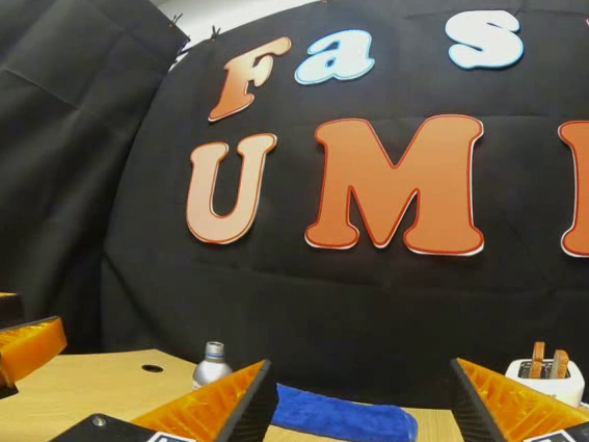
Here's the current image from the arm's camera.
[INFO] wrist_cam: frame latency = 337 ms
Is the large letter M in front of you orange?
Yes, the large letter M is orange.
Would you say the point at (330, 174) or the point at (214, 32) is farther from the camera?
The point at (214, 32).
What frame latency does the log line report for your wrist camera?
The log line reports a frame latency of 337 ms.
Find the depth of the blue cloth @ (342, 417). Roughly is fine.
50 centimetres.
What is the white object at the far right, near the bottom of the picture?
A toaster with two brown slices
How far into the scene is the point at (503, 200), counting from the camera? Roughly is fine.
50 centimetres.
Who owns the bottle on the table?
I can't tell from the photo who owns the bottle.
